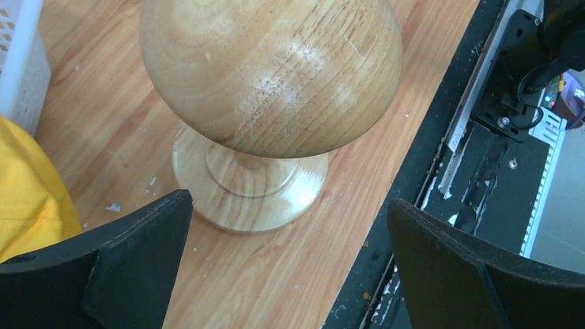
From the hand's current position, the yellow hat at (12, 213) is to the left.
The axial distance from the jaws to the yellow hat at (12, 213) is 9 mm.
